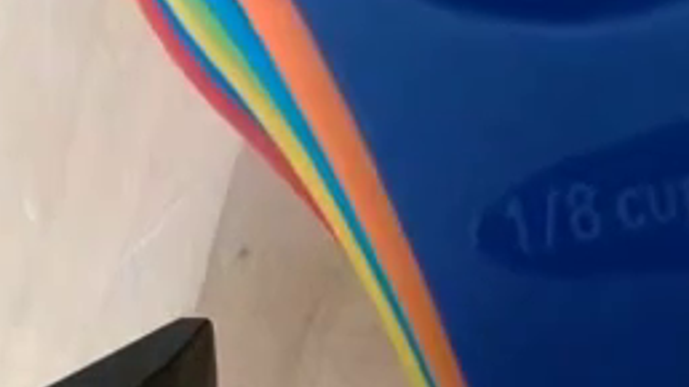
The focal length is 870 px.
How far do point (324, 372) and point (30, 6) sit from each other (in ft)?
0.25

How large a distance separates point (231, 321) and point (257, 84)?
0.249 ft

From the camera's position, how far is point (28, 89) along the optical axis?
0.14m

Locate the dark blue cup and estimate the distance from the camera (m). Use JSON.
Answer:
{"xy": [687, 126], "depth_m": 0.059}

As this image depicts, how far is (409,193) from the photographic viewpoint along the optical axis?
6.4cm

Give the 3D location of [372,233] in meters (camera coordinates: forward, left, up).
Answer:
(0.067, -0.002, -0.003)

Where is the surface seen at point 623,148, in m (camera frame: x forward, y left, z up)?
(0.060, -0.020, 0.003)

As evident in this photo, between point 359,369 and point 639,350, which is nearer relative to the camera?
point 639,350

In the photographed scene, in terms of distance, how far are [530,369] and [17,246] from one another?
0.349 feet

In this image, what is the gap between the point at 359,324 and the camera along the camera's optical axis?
0.443 feet

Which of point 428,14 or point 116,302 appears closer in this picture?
point 428,14

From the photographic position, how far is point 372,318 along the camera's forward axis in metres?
0.13

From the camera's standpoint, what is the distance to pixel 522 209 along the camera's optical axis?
62mm

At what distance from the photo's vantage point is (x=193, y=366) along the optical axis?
0.10 metres

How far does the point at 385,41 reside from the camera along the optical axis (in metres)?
0.06

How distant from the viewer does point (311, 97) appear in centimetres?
6.6

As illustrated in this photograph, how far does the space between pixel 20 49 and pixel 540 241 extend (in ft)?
0.36
